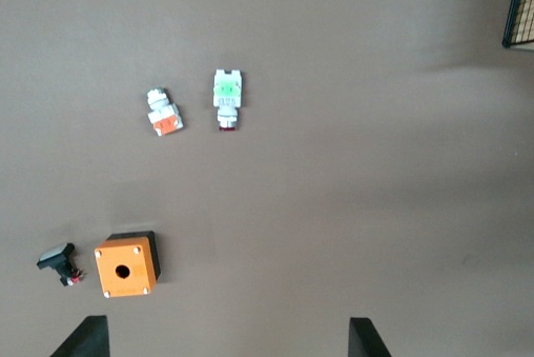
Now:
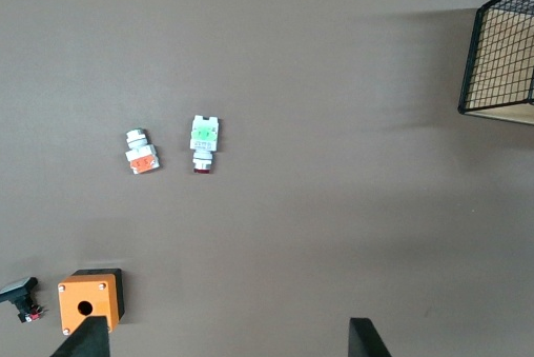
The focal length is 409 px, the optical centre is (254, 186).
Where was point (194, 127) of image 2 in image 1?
[217, 83]
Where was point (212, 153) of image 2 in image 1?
[237, 109]
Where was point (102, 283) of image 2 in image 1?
[136, 247]
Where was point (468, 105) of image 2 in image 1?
[514, 39]
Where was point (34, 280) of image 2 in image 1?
[71, 246]
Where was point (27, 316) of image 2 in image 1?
[69, 280]
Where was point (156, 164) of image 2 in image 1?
[179, 125]
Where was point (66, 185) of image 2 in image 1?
[92, 151]
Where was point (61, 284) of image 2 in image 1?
[97, 250]
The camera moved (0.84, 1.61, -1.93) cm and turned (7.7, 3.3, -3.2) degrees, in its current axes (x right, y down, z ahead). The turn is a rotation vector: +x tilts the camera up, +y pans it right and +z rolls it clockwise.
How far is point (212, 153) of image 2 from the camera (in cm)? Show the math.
In image 1: (237, 109)
Lens distortion: small
Without the rotation = (237, 109) rotated by (-7.7, -3.3, 3.2) degrees = (217, 163)
Parallax in y = 163 - 153 = 10 px
Pixels from centre = 163 - 186 = -23 px
Depth = (focal length * move down - pixels from centre * move ahead) / parallax = (409 * 1.61 - (-23) * (-1.93)) / 10 = (658.49 - 44.39) / 10 = 614.1 / 10 = 61.4 cm
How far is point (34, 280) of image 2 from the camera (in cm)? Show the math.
In image 1: (71, 246)
Lens distortion: small
Without the rotation = (71, 246) rotated by (-7.7, -3.3, 3.2) degrees = (31, 294)
Parallax in y = 294 - 280 = 14 px
Pixels from centre = 294 - 186 = 108 px
Depth = (focal length * move down - pixels from centre * move ahead) / parallax = (409 * 1.61 - 108 * (-1.93)) / 14 = (658.49 - (-208.44)) / 14 = 866.93 / 14 = 61.9 cm
